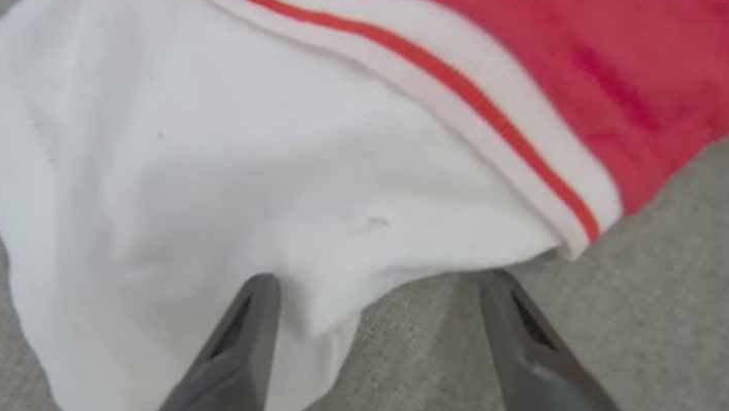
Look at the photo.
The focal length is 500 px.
The surface at (245,368) has a depth from the camera of 3.1 inches.
In terms of distance to the camera, between the surface at (534,333) and the surface at (420,400) the larger belongs to the surface at (420,400).
In camera coordinates, the surface at (282,241) has a depth of 4.4 inches.
Along the camera's viewing axis, the surface at (670,370) is 4.1 inches out.
Going straight from the surface at (665,240) to the surface at (534,333) covers 1.9 inches.
Measured point to point, the surface at (670,370) and the surface at (649,125) are 2.1 inches apart.
The scene depth at the surface at (649,125) is 4.1 inches.
